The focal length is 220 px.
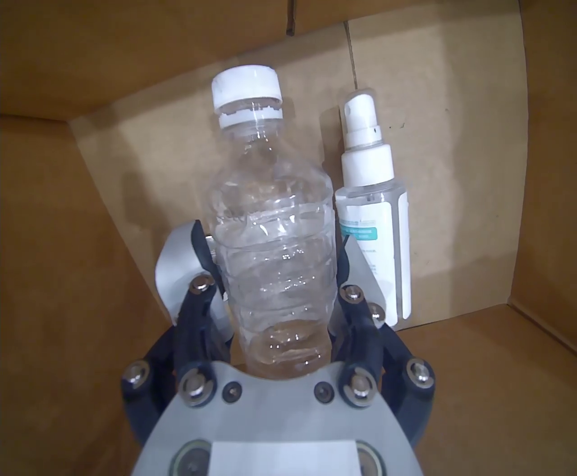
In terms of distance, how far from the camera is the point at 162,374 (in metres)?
0.069

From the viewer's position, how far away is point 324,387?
0.202 ft

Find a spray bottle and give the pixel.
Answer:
(373, 216)

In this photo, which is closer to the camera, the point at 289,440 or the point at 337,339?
the point at 289,440

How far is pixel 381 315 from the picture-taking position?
0.082m

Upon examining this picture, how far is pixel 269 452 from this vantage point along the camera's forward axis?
5.1 cm

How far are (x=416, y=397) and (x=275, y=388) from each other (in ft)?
0.140

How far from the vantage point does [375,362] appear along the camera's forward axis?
0.064m

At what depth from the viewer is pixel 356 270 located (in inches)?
3.88

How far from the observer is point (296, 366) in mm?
106

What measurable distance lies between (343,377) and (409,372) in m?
0.023

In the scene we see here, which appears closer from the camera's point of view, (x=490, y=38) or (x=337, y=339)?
(x=337, y=339)

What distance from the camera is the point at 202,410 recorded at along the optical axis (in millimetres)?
58

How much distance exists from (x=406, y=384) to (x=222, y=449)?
0.182 ft

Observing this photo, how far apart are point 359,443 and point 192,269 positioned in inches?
3.30

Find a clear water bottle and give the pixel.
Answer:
(265, 203)

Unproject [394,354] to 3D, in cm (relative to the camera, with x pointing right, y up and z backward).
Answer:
(3.8, -3.9, -7.2)

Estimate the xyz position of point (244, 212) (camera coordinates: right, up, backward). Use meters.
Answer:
(-0.016, 0.012, -0.096)
